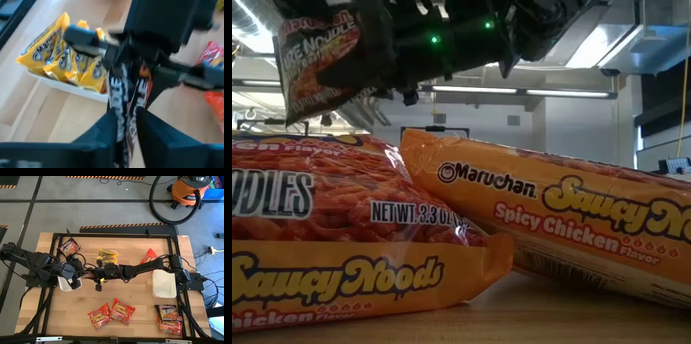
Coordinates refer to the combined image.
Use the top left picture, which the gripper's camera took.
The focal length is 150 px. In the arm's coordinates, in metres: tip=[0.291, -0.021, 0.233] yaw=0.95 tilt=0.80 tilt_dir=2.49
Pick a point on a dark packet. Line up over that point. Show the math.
Dark packet: pixel (125, 101)
Going straight down, the gripper lands at: (114, 142)
Gap right in the image ≈ 0.000 m
Gap up in the image ≈ 0.006 m
Image right, in the arm's axes = (cos(yaw), sin(yaw)) = (cos(0.95), sin(0.95)) = (0.582, 0.813)
Image up, in the arm's axes = (-sin(yaw), cos(yaw)) = (-0.813, 0.582)
Move = gap right · image right + gap up · image up = 0.000 · (0.582, 0.813) + 0.006 · (-0.813, 0.582) = (-0.005, 0.003) m
New position = tip + move = (0.291, -0.021) + (-0.005, 0.003) = (0.286, -0.018) m
Length of the move = √((-0.005)² + 0.003²) = 0.006 m
Already lined up (within 0.02 m)? 0.006 < 0.02, so yes
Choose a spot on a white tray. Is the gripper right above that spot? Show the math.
White tray: pixel (71, 88)
Going straight down, the gripper lands at: (114, 142)
Gap right in the image ≈ -0.091 m
Gap up in the image ≈ 0.101 m
Image right, in the arm's axes = (cos(yaw), sin(yaw)) = (cos(0.95), sin(0.95)) = (0.582, 0.813)
Image up, in the arm's axes = (-sin(yaw), cos(yaw)) = (-0.813, 0.582)
Move = gap right · image right + gap up · image up = -0.091 · (0.582, 0.813) + 0.101 · (-0.813, 0.582) = (-0.135, -0.015) m
New position = tip + move = (0.291, -0.021) + (-0.135, -0.015) = (0.156, -0.036) m
Length of the move = √((-0.135)² + (-0.015)²) = 0.136 m
Lined up (within 0.02 m)? 0.136 ≥ 0.02, so no
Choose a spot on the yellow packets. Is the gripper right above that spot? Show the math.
Yellow packets: pixel (62, 60)
Going straight down, the gripper lands at: (114, 142)
Gap right in the image ≈ -0.102 m
Gap up in the image ≈ 0.138 m
Image right, in the arm's axes = (cos(yaw), sin(yaw)) = (cos(0.95), sin(0.95)) = (0.582, 0.813)
Image up, in the arm's axes = (-sin(yaw), cos(yaw)) = (-0.813, 0.582)
Move = gap right · image right + gap up · image up = -0.102 · (0.582, 0.813) + 0.138 · (-0.813, 0.582) = (-0.172, -0.003) m
New position = tip + move = (0.291, -0.021) + (-0.172, -0.003) = (0.119, -0.024) m
Length of the move = √((-0.172)² + (-0.003)²) = 0.172 m
Lined up (within 0.02 m)? 0.172 ≥ 0.02, so no
